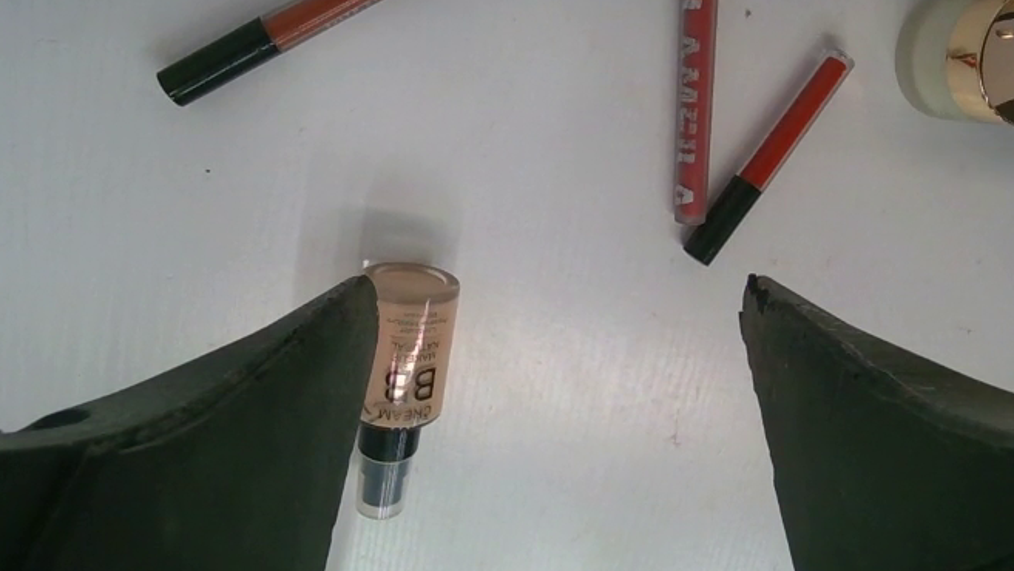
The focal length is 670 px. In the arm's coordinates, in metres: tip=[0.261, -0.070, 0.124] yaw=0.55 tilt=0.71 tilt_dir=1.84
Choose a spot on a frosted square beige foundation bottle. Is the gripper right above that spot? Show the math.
Frosted square beige foundation bottle: pixel (419, 292)
Where the gripper would land: (490, 196)
Offset right in the image ≈ -0.030 m
Offset up in the image ≈ -0.027 m
Image right, in the arm's axes = (cos(yaw), sin(yaw)) = (cos(0.55), sin(0.55)) = (0.853, 0.523)
Image up, in the arm's axes = (-sin(yaw), cos(yaw)) = (-0.523, 0.853)
Move = offset right × image right + offset up × image up = -0.030 × (0.853, 0.523) + (-0.027) × (-0.523, 0.853) = (-0.011, -0.039) m
Target = tip + move = (0.261, -0.070) + (-0.011, -0.039) = (0.250, -0.109) m
Length of the move = √((-0.011)² + (-0.039)²) = 0.041 m
Lined up (within 0.02 m)? 0.041 ≥ 0.02, so no
